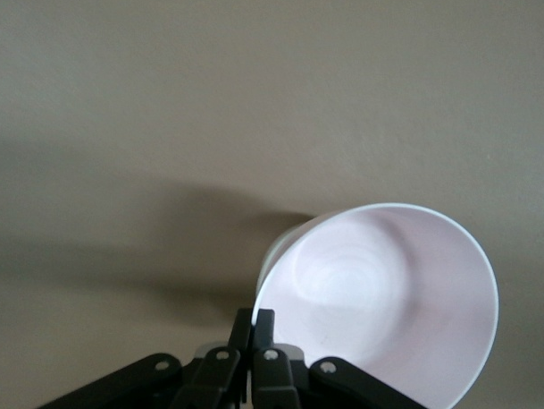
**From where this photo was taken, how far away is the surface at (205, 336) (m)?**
roughly 0.295 metres

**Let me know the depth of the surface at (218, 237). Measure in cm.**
roughly 28.5 centimetres

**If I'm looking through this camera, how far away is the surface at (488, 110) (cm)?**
roughly 31.6 centimetres

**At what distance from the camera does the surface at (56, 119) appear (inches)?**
roughly 9.8 inches

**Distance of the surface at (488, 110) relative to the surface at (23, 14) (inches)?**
roughly 14.9 inches

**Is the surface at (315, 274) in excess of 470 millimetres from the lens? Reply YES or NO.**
NO

